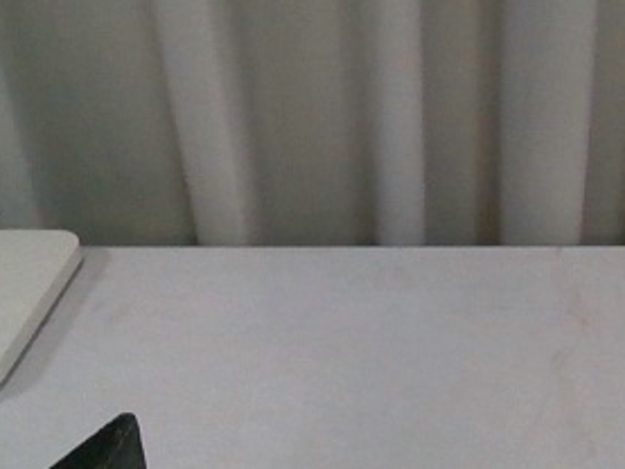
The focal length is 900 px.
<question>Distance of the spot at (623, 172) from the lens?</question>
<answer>Roughly 0.645 m from the viewpoint.</answer>
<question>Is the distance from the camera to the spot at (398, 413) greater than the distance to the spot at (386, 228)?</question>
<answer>no</answer>
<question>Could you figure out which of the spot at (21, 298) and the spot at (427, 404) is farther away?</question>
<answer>The spot at (21, 298) is more distant.</answer>
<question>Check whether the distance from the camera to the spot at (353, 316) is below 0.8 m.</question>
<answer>yes</answer>
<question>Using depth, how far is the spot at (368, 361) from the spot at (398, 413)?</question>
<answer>I'd say 0.050 m.</answer>
